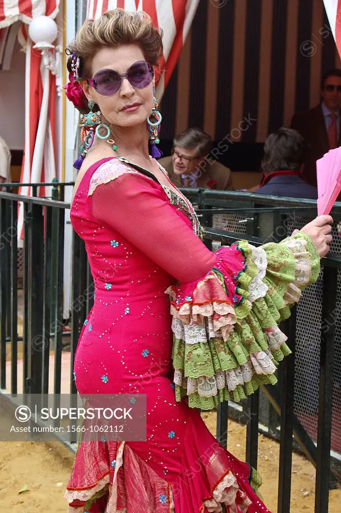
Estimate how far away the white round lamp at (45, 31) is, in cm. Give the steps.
Edges: (43, 15), (43, 47)
True size: about 28.7 cm
Size in the image = 47 - 15 = 32 px
Focal length: about 600 px
Depth = focal length * true size / size in the image = 600 * 28.7 / 32 = 538.1 cm
